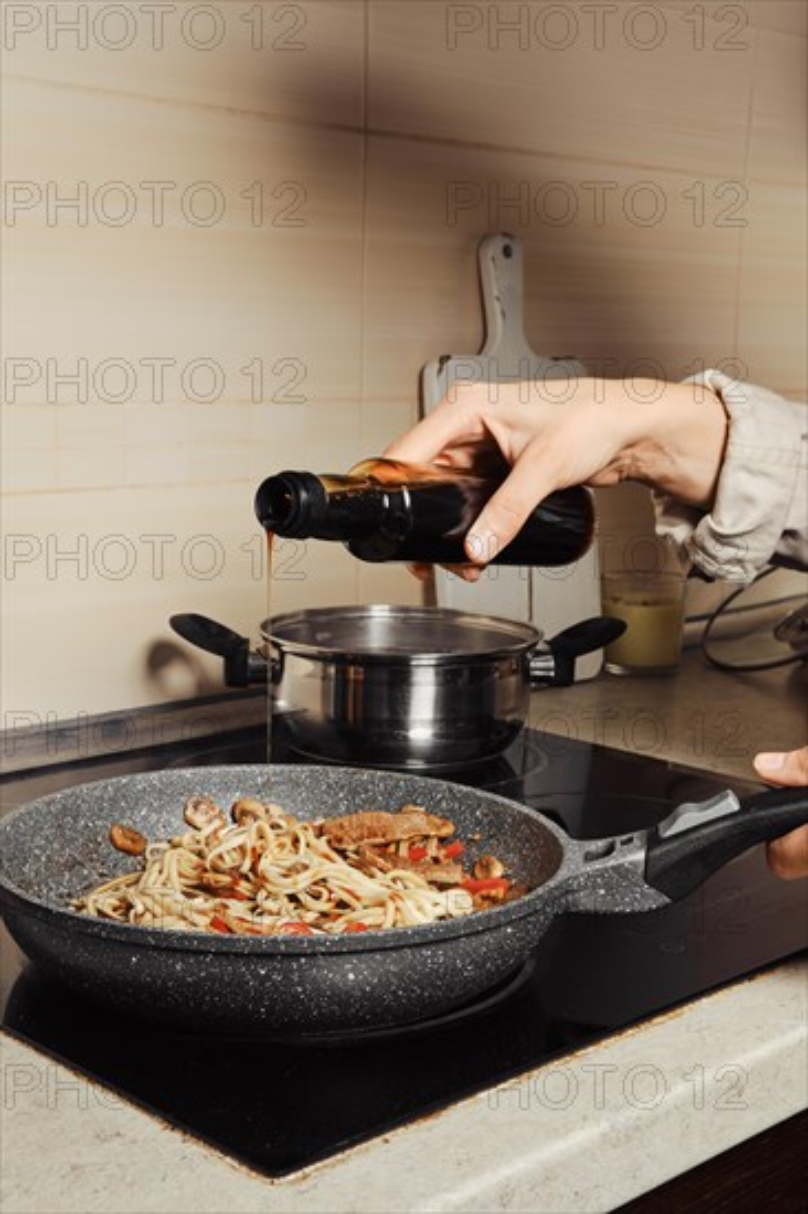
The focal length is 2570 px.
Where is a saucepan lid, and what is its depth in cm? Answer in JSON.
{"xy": [398, 634], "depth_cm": 177.7}
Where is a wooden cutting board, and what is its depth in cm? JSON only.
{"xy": [497, 369], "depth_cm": 192.3}
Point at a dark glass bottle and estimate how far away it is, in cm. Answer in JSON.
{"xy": [416, 513], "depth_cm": 135.4}
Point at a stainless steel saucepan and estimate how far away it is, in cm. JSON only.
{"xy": [400, 680], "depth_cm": 160.6}
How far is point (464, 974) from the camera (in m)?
1.243
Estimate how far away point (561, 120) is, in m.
1.968
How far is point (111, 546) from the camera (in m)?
1.698
